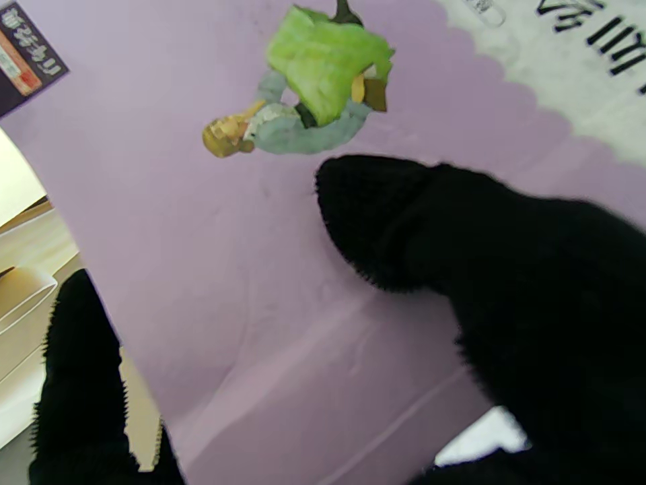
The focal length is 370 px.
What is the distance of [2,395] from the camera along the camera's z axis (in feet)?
1.522

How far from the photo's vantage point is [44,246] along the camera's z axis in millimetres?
454

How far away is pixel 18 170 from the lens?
313mm

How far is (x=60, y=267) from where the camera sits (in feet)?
1.646

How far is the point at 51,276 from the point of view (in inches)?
19.14

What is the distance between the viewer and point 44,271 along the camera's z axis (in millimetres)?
483

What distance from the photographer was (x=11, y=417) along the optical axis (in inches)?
18.10
